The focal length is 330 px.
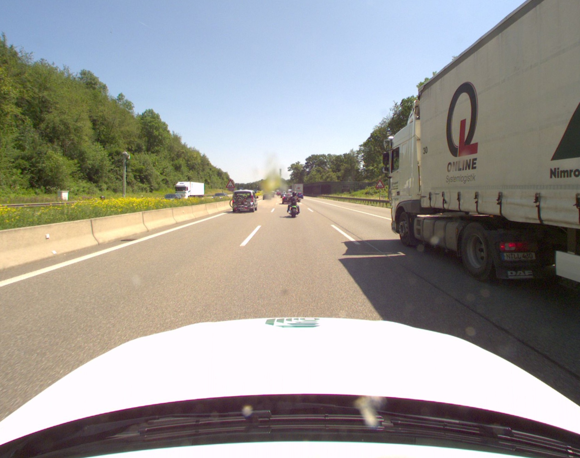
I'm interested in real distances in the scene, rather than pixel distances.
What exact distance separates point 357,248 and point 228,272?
4.15 metres

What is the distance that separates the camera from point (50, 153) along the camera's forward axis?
145 ft

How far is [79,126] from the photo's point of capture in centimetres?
5402

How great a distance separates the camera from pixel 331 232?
12.7 metres

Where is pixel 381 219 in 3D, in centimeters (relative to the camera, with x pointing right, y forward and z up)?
(525, 1924, 60)

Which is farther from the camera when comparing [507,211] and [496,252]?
[496,252]

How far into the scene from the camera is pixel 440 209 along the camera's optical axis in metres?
7.21

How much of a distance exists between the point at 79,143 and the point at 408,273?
66382mm

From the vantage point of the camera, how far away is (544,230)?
17.6 feet

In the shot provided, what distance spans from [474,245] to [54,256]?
9.32 m

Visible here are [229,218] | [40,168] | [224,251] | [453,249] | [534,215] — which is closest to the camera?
[534,215]

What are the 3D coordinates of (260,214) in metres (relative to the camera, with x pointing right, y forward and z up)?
(-2.13, 24.24, 1.07)

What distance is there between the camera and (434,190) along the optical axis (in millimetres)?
7306

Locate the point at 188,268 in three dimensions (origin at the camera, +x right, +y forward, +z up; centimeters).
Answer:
(-210, 705, -79)

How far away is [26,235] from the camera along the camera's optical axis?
7.62 meters

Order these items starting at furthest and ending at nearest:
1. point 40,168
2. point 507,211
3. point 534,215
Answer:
point 40,168 > point 507,211 > point 534,215

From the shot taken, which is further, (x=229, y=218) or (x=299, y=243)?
(x=229, y=218)

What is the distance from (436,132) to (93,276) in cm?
749

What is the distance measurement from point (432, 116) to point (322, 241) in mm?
4971

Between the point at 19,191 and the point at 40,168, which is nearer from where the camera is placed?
the point at 19,191

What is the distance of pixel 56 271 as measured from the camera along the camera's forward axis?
276 inches

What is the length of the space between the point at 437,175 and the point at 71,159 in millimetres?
63233

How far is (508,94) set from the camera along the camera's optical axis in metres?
4.62
